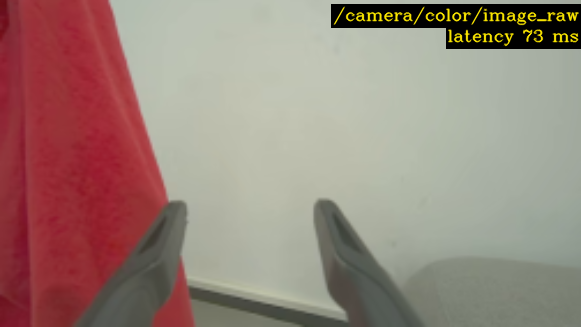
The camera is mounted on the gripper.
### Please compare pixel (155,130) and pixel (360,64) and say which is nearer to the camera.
pixel (360,64)

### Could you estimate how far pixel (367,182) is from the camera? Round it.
60 cm

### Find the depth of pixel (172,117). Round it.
63 cm

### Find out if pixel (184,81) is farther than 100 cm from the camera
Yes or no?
no

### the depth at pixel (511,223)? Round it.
56 cm

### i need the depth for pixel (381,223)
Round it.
61 cm

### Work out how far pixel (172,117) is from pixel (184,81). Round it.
7 cm

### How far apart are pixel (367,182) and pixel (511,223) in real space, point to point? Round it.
25 cm

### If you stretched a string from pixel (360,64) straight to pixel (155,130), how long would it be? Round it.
41 cm

